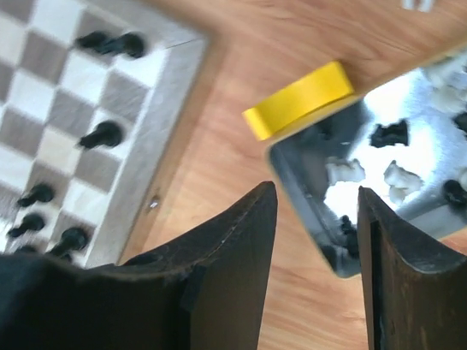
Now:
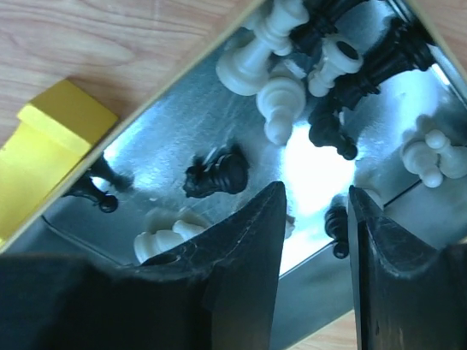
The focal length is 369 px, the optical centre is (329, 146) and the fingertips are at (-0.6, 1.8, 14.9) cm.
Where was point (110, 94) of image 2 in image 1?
[355, 74]
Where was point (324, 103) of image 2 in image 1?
out of view
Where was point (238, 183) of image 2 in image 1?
[406, 142]
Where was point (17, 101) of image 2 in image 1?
[304, 66]
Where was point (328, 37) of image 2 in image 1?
out of view
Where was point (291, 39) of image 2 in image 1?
out of view
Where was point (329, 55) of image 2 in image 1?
out of view
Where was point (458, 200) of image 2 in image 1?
out of view
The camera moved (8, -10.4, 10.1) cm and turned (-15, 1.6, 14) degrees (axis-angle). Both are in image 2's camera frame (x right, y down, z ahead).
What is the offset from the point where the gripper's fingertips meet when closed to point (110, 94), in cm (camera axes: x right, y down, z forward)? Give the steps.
Same point in image 1: (355, 74)
Lens distortion: small
Corrected for the turn = (355, 74) rotated by (15, -1.6, -14) degrees = (314, -37)
Disparity in x = 314 − 110 = 204 px
Pixels from centre = 314 − 329 = -15 px
Depth = (focal length × move right − pixels from centre × move ahead) / disparity = (369 × 8 − (-15) × 10.1) / 204 = (2952 − (-151.5)) / 204 = 3103.5 / 204 = 15.2 cm
Right of the camera = (x − centre x) × depth / focal length = (110 − 329) × 15.2 / 369 = -9.0 cm
Down from the camera = (y − centre y) × depth / focal length = (94 − 146) × 15.2 / 369 = -2.1 cm
From the fingertips = (right, down, depth) − fingertips = (-9.0, -2.1, 15.2) − (-0.6, 1.8, 14.9) = (-8.4, -3.9, 0.3) cm
Would the fingertips close on that exact spot? no
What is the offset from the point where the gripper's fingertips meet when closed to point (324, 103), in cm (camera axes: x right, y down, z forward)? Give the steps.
Same point in image 1: out of view, so can't triangulate
Estimated depth ≈ 15.7 cm
Right of the camera = (x − centre x) × depth / focal length = (324 − 329) × 15.7 / 369 = -0.2 cm
Down from the camera = (y − centre y) × depth / focal length = (103 − 146) × 15.7 / 369 = -1.8 cm
From the fingertips = (right, down, depth) − fingertips = (-0.2, -1.8, 15.7) − (-0.6, 1.8, 14.9) = (0.4, -3.6, 0.8) cm
Would the fingertips close on that exact spot? no
